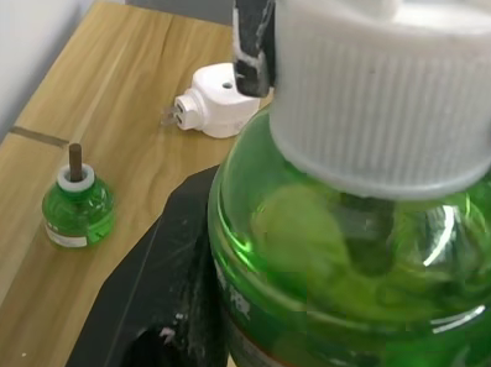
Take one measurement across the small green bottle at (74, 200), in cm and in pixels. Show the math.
Physical size ≈ 4.1 cm
Opposite edges: (45, 221), (102, 182)
Size in the image = √((102 - 45)² + (221 - 182)²) = 69 px
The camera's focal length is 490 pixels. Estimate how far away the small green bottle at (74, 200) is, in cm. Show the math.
Depth = focal length · physical size / size in the image = 490 · 4.1 / 69 = 29.1 cm
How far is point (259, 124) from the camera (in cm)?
6.6
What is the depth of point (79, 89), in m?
0.424
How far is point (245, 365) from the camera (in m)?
0.068
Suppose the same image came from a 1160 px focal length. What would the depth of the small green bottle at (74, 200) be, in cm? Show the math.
Depth = focal length · physical size / size in the image = 1160 · 4.1 / 69 = 68.9 cm
